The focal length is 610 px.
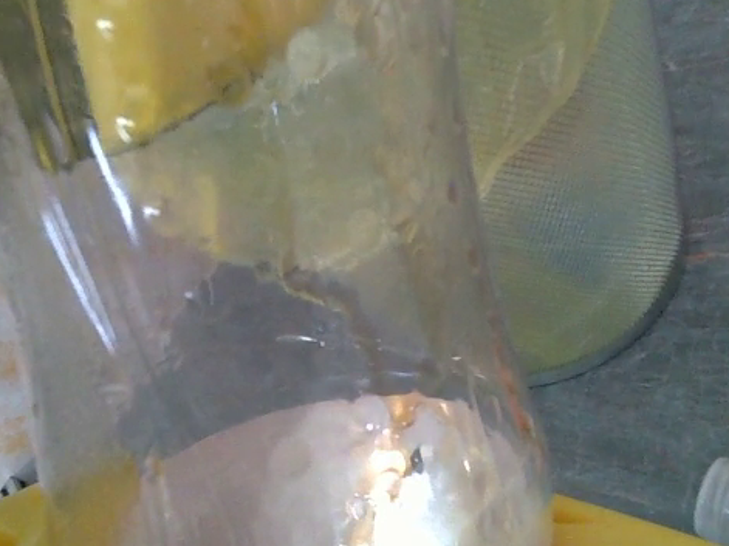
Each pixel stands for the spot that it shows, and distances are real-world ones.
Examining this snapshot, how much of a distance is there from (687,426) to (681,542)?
0.304 metres

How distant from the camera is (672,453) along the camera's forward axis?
0.334 metres

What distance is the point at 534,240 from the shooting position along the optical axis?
281 millimetres

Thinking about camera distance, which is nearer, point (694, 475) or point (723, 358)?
point (694, 475)

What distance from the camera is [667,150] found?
32.3 cm

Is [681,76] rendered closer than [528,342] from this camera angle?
No

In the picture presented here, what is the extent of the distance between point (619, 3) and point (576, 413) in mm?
236

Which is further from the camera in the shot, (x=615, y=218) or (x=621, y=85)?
(x=615, y=218)

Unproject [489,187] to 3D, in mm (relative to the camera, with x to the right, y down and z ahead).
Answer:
(49, -34, 242)

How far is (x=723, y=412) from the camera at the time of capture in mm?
333

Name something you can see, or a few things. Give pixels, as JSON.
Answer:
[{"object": "clear plastic bottle", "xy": [294, 379]}]

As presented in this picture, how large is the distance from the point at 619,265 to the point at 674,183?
58 millimetres

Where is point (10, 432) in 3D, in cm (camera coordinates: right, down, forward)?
(-40.2, 18.1, 65.8)

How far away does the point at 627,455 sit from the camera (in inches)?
13.58

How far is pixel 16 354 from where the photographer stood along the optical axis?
642 millimetres

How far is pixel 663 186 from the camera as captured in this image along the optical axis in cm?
32.8

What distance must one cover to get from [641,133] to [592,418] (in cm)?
17.1

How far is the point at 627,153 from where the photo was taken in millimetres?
288
